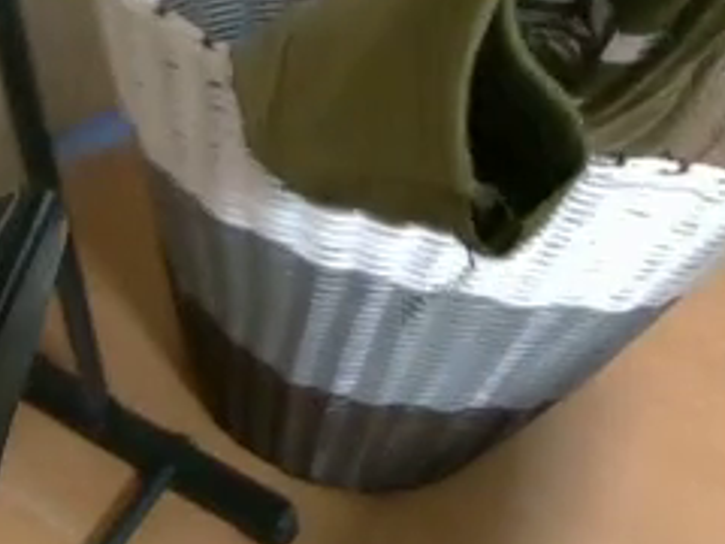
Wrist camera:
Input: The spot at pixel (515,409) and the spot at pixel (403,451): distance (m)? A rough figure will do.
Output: 0.11 m.
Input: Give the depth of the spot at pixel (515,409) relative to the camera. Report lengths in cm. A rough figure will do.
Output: 73 cm.
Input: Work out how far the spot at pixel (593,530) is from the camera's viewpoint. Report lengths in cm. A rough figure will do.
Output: 92 cm.
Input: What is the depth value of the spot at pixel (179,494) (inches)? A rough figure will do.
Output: 35 in.
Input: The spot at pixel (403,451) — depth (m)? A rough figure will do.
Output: 0.79 m.
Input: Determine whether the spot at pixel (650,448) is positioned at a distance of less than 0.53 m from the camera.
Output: Nope.
